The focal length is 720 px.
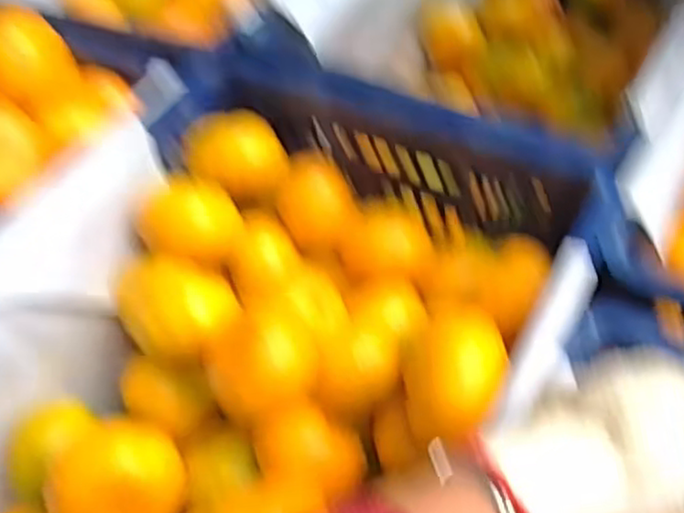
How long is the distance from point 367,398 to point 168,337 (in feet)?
0.446

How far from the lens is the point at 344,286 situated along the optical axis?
58.6 cm

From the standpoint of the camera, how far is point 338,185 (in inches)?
23.38

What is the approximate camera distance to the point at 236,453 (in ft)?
1.686

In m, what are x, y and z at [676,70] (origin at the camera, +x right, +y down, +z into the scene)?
(0.262, -0.146, 0.530)

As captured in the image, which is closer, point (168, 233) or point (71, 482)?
point (71, 482)

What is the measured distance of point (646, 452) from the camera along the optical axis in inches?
11.02

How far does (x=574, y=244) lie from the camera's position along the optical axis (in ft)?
1.409

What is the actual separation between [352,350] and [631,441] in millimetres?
242

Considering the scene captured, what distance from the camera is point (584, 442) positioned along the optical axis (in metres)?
0.288

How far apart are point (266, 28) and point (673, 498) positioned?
521 mm

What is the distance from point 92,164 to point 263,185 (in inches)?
4.93

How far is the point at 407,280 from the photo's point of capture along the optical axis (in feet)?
1.841

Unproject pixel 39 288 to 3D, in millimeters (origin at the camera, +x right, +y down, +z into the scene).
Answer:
(-200, 21, 519)

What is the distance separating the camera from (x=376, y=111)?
55.5 cm

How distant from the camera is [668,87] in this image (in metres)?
0.525

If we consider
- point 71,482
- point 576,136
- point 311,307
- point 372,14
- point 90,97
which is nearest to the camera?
point 71,482

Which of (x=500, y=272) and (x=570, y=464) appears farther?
(x=500, y=272)

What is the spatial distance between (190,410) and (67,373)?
93 mm

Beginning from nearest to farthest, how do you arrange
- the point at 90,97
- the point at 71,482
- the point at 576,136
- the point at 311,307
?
1. the point at 71,482
2. the point at 311,307
3. the point at 90,97
4. the point at 576,136

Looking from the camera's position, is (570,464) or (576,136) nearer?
(570,464)

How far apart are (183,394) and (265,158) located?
0.626 feet

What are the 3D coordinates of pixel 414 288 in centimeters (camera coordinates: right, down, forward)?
(5.8, 2.5, 56.0)
